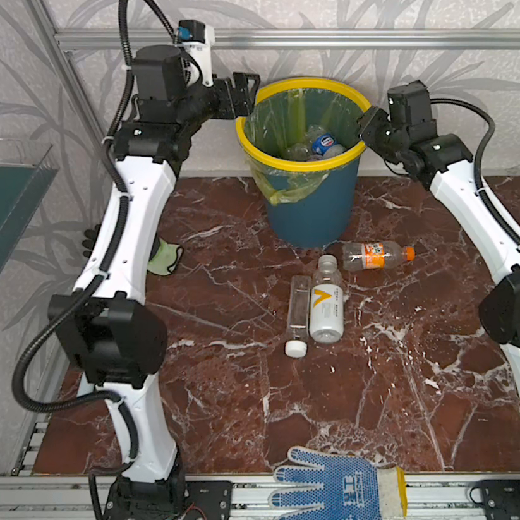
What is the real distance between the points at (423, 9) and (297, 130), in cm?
36.5
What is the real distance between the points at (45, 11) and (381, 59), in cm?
69.1
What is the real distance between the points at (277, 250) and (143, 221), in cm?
56.5
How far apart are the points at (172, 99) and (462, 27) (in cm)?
66.1
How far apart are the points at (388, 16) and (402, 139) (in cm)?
37.4
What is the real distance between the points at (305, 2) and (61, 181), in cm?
65.6
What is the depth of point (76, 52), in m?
1.011
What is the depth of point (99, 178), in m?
1.208
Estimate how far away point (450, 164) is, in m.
0.679
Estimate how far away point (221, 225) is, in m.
1.136
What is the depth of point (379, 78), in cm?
107.7
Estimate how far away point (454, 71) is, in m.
1.066
